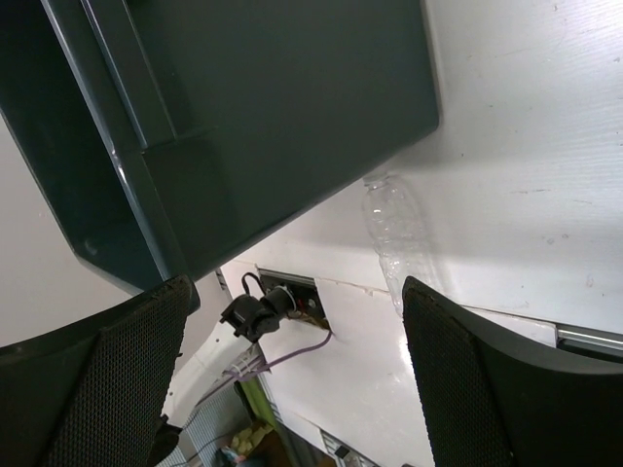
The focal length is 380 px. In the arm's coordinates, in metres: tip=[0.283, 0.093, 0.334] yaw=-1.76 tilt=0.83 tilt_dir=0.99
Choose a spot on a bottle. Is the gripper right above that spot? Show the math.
Bottle: at (394, 224)
Going straight down, the gripper lands at: (564, 116)
Gap right in the image ≈ -0.139 m
Gap up in the image ≈ -0.164 m
Image right, in the arm's axes = (cos(yaw), sin(yaw)) = (cos(-1.76), sin(-1.76)) = (-0.188, -0.982)
Image up, in the arm's axes = (-sin(yaw), cos(yaw)) = (0.982, -0.188)
Move = gap right · image right + gap up · image up = -0.139 · (-0.188, -0.982) + (-0.164) · (0.982, -0.188) = (-0.135, 0.167) m
Goal = tip + move = (0.283, 0.093) + (-0.135, 0.167) = (0.148, 0.260) m
Length of the move = √((-0.135)² + 0.167²) = 0.215 m
Lined up (within 0.02 m)? 0.215 ≥ 0.02, so no
